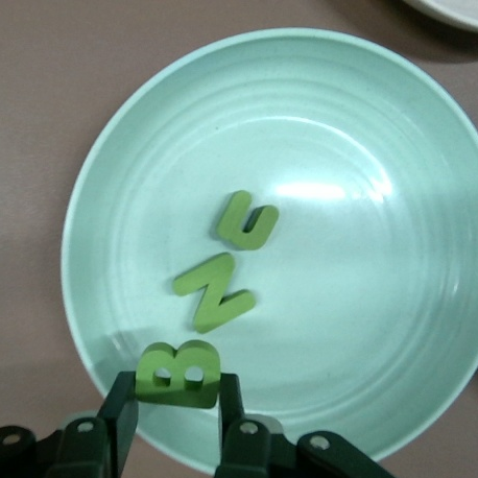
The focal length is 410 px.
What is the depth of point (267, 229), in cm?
18.7
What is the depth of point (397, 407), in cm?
19.6
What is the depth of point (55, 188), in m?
0.188
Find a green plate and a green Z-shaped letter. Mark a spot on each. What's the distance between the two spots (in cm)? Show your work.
Green plate: pixel (374, 281), depth ≈ 20.2 cm
Green Z-shaped letter: pixel (216, 308), depth ≈ 18.8 cm
Difference across the image ≈ 8.0 cm
Depth difference = 20.2 - 18.8 = 1.4 cm
Straight-line distance = √(difference across the image² + depth difference²) = √(8.0² + 1.4²) = 8.1 cm
